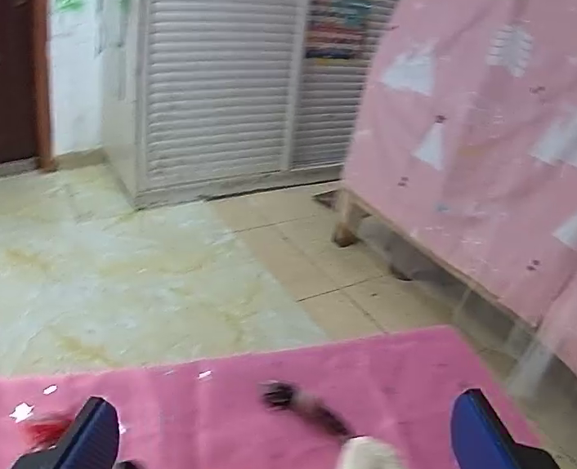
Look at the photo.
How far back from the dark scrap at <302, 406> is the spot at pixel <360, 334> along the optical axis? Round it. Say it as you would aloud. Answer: four feet
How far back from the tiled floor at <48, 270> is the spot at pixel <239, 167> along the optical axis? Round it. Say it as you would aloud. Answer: two feet
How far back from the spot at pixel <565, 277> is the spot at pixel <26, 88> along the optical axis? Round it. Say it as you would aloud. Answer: three feet
